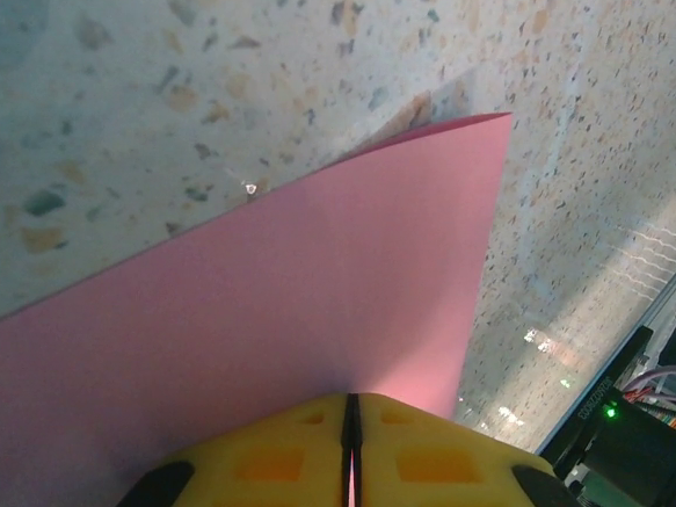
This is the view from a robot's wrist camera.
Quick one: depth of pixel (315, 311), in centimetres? 7.2 cm
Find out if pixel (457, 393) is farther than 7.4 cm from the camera yes
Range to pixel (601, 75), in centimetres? 11.0 cm
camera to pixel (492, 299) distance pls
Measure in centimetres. 12.5 cm
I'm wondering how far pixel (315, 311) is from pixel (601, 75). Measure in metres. 0.095 m
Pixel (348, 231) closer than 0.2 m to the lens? yes
